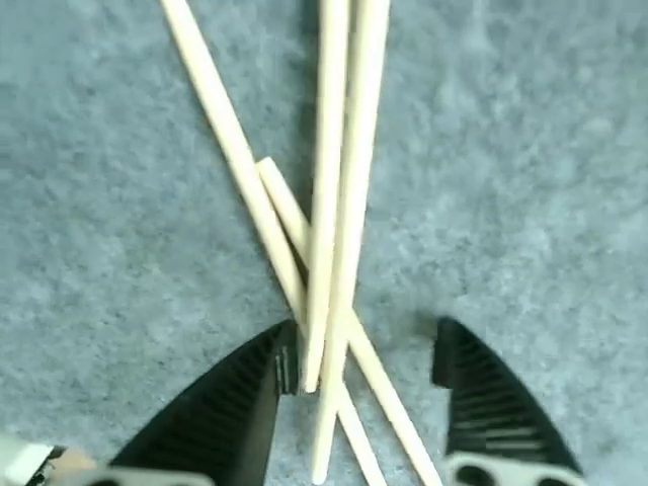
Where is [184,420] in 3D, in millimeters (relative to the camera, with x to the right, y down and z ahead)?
(-26, 34, 89)

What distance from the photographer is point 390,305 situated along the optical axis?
14.3 centimetres

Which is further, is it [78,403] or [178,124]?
[78,403]

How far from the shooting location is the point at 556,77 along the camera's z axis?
0.110 metres

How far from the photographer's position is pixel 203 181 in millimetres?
127

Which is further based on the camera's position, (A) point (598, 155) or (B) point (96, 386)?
(B) point (96, 386)

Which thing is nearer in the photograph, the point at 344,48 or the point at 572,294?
the point at 344,48

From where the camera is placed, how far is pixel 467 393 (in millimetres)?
98

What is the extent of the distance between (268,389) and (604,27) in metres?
0.113

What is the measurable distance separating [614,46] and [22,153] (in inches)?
5.97

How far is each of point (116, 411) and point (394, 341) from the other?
106 mm

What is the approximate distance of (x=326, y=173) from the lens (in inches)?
4.38

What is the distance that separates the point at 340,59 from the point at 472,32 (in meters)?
0.033

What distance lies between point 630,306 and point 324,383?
9.5 cm

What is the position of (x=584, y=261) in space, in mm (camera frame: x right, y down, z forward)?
(76, 5, 132)

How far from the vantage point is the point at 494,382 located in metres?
0.100

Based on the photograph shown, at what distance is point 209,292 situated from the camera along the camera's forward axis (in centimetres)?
14.3

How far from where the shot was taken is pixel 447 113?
0.115 meters

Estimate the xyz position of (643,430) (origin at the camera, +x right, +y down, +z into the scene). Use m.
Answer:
(0.115, 0.067, 0.162)

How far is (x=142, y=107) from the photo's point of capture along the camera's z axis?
118mm
